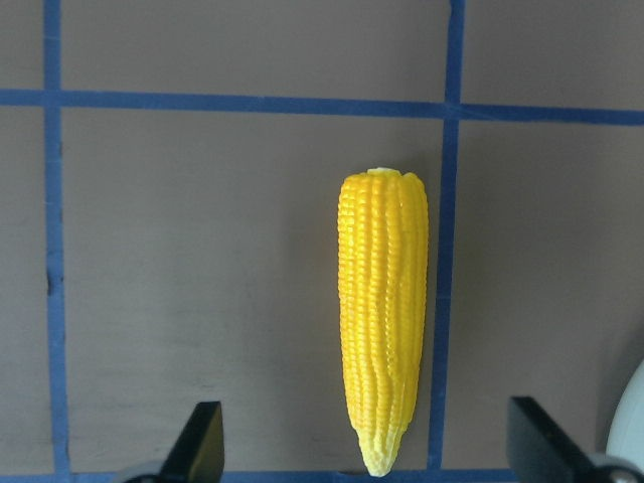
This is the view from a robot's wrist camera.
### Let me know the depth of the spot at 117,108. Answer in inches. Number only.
10.8

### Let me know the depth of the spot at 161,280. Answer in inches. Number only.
11.3

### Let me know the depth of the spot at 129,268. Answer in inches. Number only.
11.2

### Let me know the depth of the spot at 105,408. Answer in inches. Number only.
11.5

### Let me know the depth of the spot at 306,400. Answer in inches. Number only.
11.8

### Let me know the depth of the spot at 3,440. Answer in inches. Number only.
11.4

